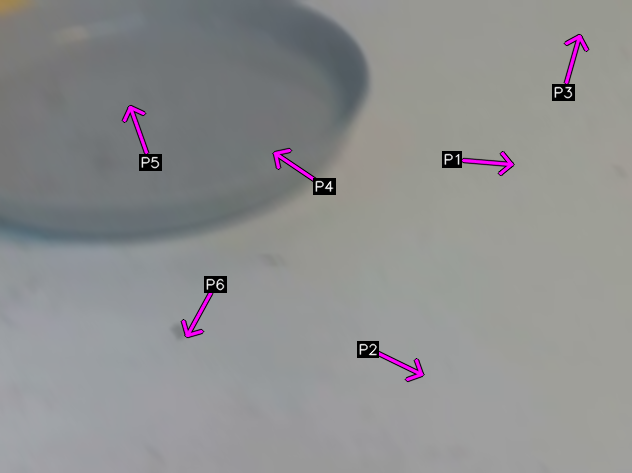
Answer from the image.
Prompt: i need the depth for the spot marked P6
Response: 34.8 cm

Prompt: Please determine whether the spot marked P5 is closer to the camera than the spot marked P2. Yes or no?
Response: no

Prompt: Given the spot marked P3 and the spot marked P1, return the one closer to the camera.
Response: the spot marked P1

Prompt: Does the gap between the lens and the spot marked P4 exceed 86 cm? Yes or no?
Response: no

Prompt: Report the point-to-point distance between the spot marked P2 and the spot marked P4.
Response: 13.5 cm

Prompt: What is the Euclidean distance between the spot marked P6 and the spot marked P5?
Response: 14.5 cm

